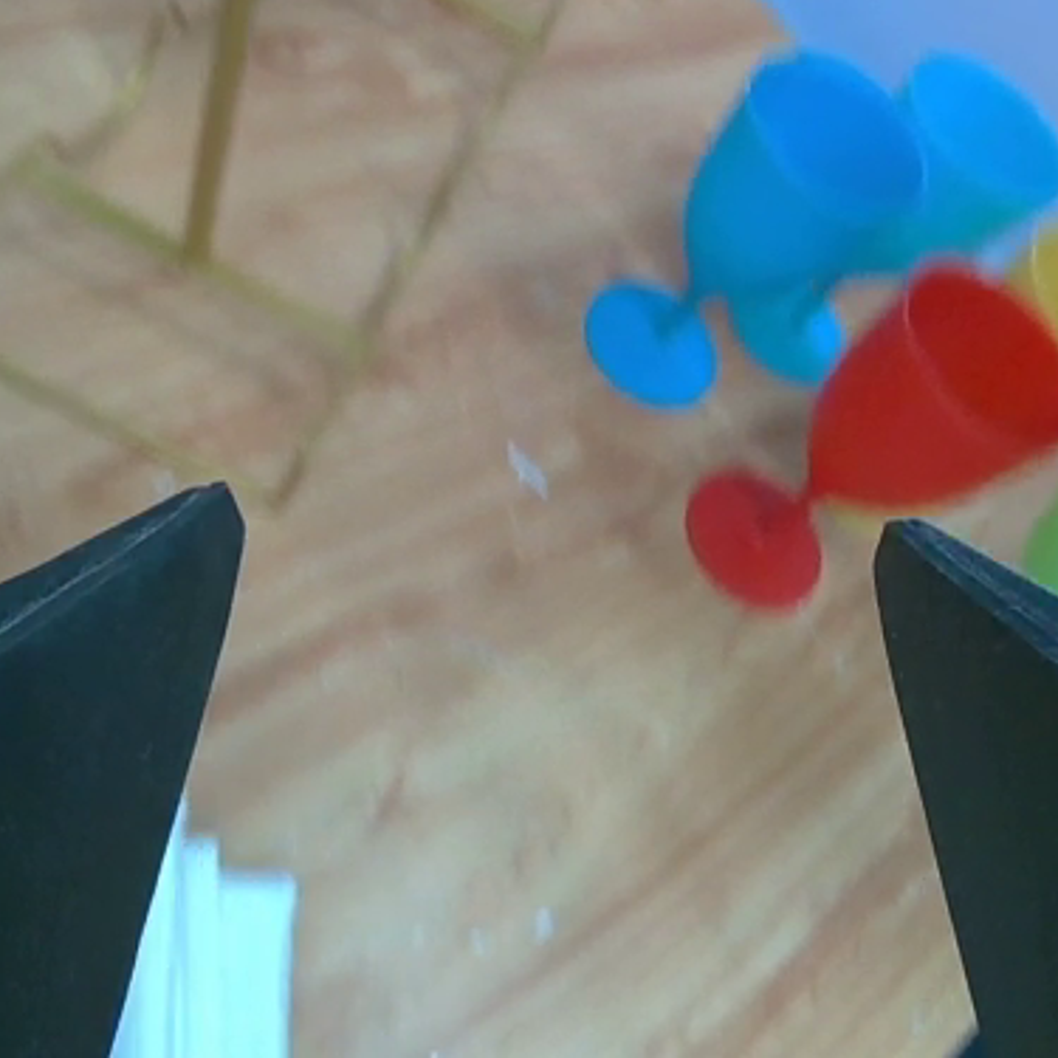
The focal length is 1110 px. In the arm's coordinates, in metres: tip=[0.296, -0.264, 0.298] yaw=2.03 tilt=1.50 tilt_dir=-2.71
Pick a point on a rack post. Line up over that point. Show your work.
Rack post: at (238, 18)
Going straight down, the gripper lands at: (242, 897)
Offset right in the picture: about -0.068 m
Offset up in the picture: about 0.210 m
Picture right, in the arm's axes = (cos(yaw), sin(yaw)) = (cos(2.03), sin(2.03)) = (-0.443, 0.896)
Picture up, in the arm's axes = (-sin(yaw), cos(yaw)) = (-0.896, -0.443)
Move = offset right * picture right + offset up * picture up = -0.068 * (-0.443, 0.896) + 0.210 * (-0.896, -0.443) = (-0.158, -0.154) m
Goal = tip + move = (0.296, -0.264) + (-0.158, -0.154) = (0.138, -0.418) m
Distance to move = sqrt((-0.158)^2 + (-0.154)^2) = 0.221 m
Lined up before moving (within 0.02 m)? 0.221 >= 0.02, so no
